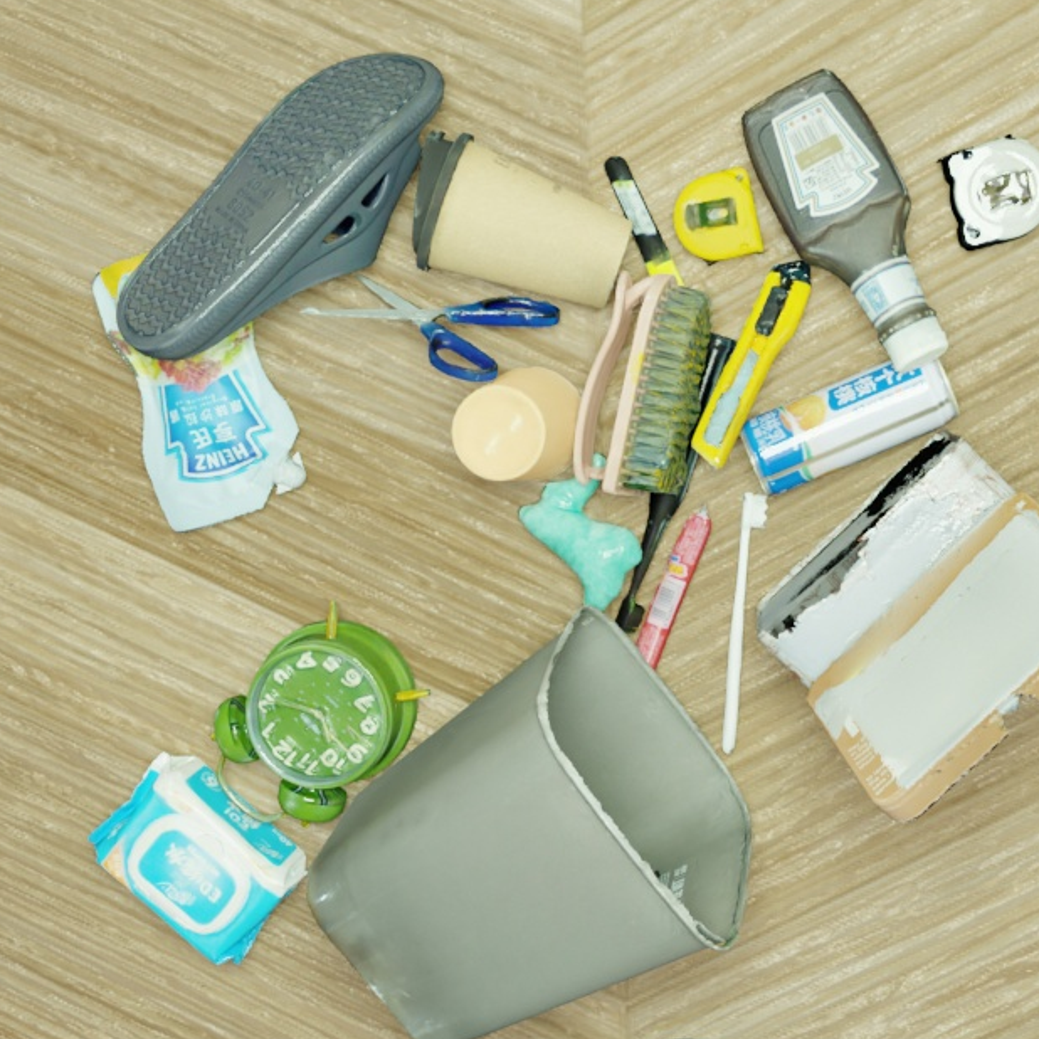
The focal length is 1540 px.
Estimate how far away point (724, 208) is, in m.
1.00
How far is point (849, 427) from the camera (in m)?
0.98
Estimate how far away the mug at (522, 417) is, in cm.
99.6
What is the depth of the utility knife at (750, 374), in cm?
100.1
